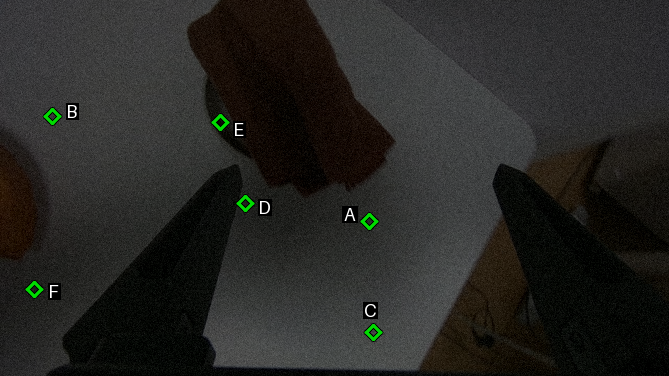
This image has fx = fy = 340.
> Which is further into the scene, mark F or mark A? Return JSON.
{"value": "mark A"}
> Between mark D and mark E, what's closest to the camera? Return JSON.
{"value": "mark E"}
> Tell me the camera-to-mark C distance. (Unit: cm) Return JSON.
{"value_cm": 32.1}
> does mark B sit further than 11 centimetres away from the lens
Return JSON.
{"value": true}
